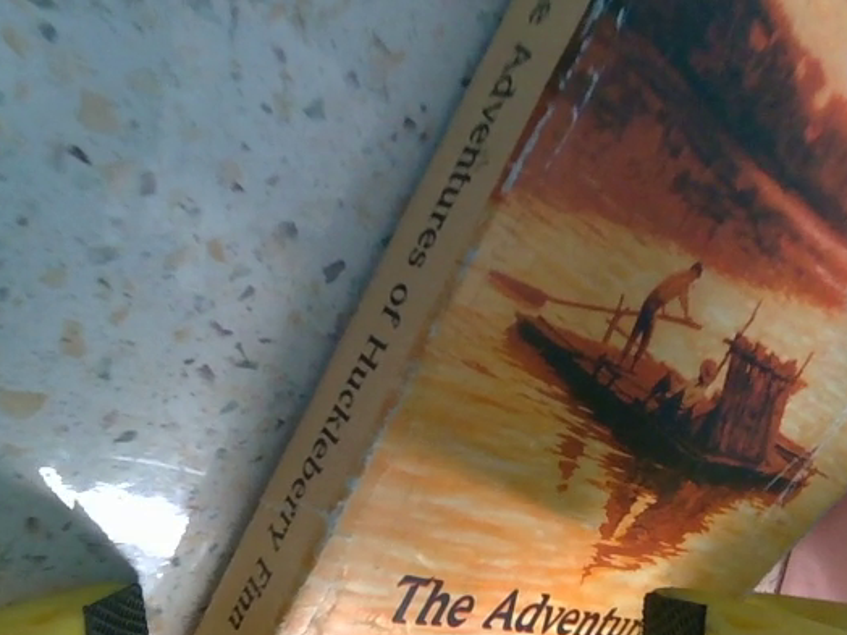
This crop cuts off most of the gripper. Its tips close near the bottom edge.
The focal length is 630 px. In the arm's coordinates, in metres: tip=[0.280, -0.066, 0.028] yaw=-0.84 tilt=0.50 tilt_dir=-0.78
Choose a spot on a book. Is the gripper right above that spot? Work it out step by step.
Book: pixel (542, 485)
Spot straight below the gripper: (388, 618)
Error right in the picture ≈ 0.025 m
Error up in the picture ≈ 0.016 m
Picture right, in the arm's axes = (cos(yaw), sin(yaw)) = (cos(-0.84), sin(-0.84)) = (0.667, -0.745)
Picture up, in the arm's axes = (-sin(yaw), cos(yaw)) = (0.745, 0.667)
Move = error right · picture right + error up · picture up = 0.025 · (0.667, -0.745) + 0.016 · (0.745, 0.667) = (0.029, -0.008) m
Goal = tip + move = (0.280, -0.066) + (0.029, -0.008) = (0.309, -0.074) m
Distance to move = √(0.029² + (-0.008)²) = 0.030 m
Lined up (within 0.02 m)? 0.030 ≥ 0.02, so no
